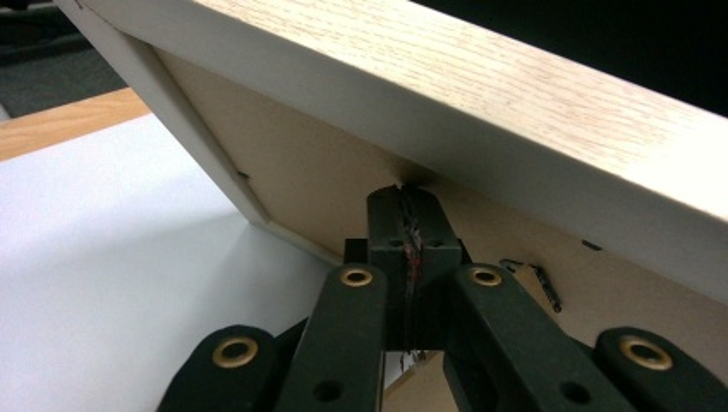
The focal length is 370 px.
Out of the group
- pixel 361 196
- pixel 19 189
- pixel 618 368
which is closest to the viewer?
pixel 618 368

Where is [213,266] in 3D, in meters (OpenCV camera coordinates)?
(-0.096, 0.039, 0.238)

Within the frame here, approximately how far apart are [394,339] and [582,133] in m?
0.059

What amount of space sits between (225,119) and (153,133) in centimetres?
19.8

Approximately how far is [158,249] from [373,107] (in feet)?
0.705

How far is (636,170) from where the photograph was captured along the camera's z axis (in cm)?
7.0

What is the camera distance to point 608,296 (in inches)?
4.07

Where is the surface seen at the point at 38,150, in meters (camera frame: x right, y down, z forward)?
(-0.245, -0.042, 0.278)

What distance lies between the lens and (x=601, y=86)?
0.070 meters

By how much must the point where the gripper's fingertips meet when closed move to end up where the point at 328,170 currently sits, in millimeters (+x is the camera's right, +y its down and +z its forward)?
(-23, -21, 33)

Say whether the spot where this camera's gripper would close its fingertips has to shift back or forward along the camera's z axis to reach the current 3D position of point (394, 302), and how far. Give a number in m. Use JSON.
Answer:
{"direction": "back", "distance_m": 0.031}

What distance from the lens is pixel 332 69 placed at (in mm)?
82

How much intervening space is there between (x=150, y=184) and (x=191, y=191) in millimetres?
30

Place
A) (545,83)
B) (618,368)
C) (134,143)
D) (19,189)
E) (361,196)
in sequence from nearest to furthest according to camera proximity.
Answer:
1. (618,368)
2. (545,83)
3. (361,196)
4. (19,189)
5. (134,143)

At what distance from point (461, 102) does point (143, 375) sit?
20.6 centimetres

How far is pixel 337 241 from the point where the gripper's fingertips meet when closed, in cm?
11.3

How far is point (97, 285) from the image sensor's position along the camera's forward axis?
0.217 meters

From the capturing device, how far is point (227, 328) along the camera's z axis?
0.063 metres

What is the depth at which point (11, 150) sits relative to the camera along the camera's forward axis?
0.942 feet

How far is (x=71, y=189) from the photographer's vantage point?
0.258 m

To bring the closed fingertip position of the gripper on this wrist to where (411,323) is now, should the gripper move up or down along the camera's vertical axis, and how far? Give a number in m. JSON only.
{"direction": "down", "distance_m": 0.019}

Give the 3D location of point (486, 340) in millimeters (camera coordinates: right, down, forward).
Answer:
(20, 22, 60)

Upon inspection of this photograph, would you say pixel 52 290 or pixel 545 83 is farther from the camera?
pixel 52 290

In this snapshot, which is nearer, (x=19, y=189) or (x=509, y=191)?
(x=509, y=191)

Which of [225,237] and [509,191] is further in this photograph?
[225,237]

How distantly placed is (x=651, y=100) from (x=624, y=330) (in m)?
0.042

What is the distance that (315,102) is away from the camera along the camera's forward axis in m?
0.080
